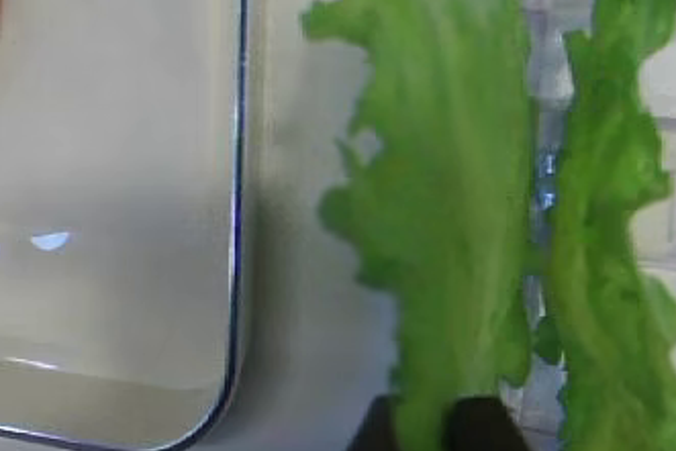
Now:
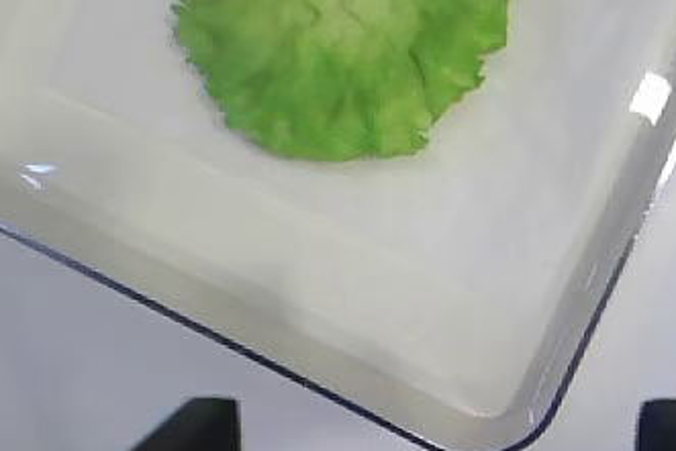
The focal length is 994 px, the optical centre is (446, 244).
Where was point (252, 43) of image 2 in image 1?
out of view
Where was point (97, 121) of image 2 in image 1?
out of view
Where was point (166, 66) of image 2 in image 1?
out of view
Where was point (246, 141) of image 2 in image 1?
out of view
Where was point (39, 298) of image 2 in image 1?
out of view
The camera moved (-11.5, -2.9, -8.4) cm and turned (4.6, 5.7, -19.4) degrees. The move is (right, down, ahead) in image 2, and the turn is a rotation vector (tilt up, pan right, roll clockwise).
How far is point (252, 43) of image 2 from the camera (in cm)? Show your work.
Match in image 1: out of view, so can't triangulate
Estimated depth: about 33.4 cm
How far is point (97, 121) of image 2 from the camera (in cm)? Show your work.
Match in image 1: out of view, so can't triangulate
Estimated depth: about 36.5 cm
